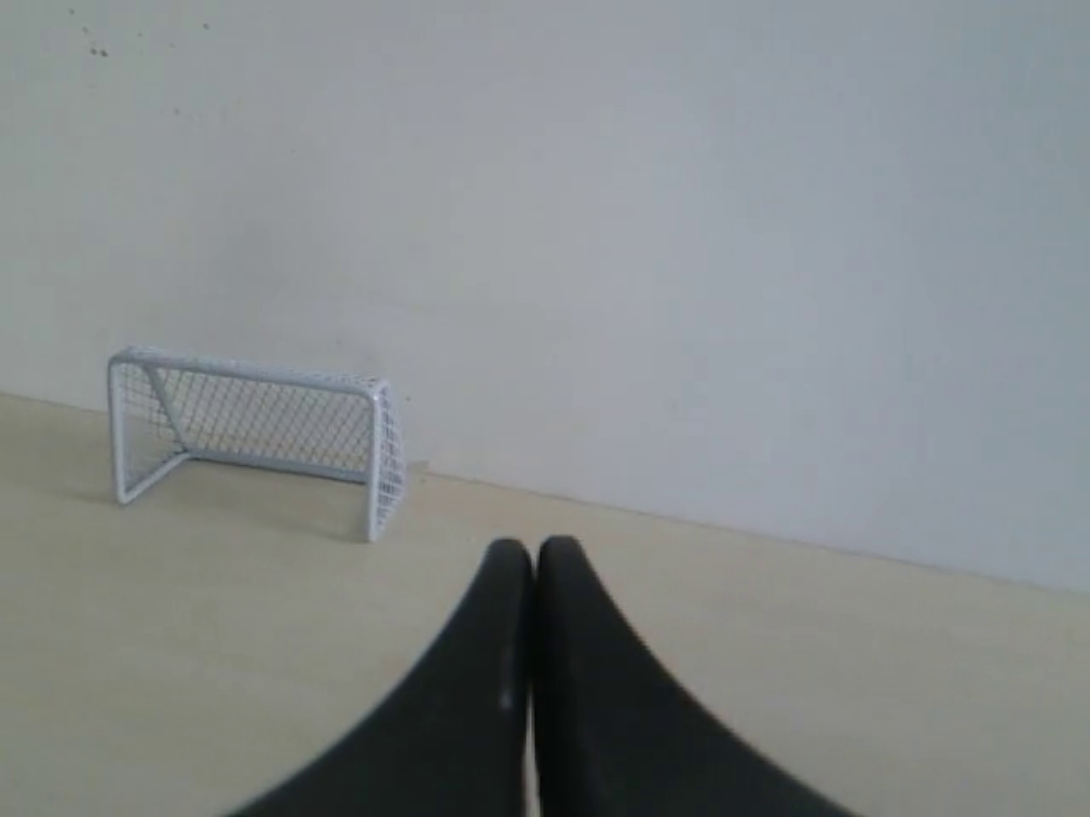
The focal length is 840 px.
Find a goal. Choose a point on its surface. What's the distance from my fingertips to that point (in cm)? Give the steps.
Where the fingertips would meet: at (539, 597), depth ≈ 12.0 cm
Goal: at (179, 409), depth ≈ 68.8 cm
Ahead = object depth - fingertip depth = 68.8 - 12.0 = 56.8 cm
Right of the fingertips ≈ -29.5 cm
Down from the fingertips ≈ -0.4 cm
Distance = √(ahead² + right² + down²) = √(56.8² + (-29.5)² + (-0.4)²) = 64.0 cm
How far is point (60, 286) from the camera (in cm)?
74.3
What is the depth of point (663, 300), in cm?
63.1
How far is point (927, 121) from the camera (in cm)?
55.1
